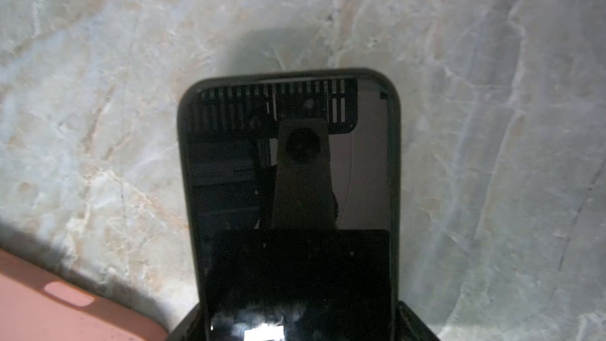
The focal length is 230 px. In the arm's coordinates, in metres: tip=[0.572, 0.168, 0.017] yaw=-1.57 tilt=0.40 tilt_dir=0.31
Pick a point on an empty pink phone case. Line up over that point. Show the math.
Empty pink phone case: at (37, 322)
Spot straight below the gripper: (297, 314)
Offset right in the picture ≈ -0.136 m
Offset up in the picture ≈ -0.017 m
Picture right, in the arm's axes = (cos(yaw), sin(yaw)) = (cos(-1.57), sin(-1.57)) = (0.001, -1.000)
Picture up, in the arm's axes = (-sin(yaw), cos(yaw)) = (1.000, 0.001)
Move = offset right × picture right + offset up × picture up = -0.136 × (0.001, -1.000) + (-0.017) × (1.000, 0.001) = (-0.017, 0.136) m
New position = tip + move = (0.572, 0.168) + (-0.017, 0.136) = (0.555, 0.304) m
Length of the move = √((-0.017)² + 0.136²) = 0.137 m
Already lined up (within 0.02 m)? 0.137 ≥ 0.02, so no
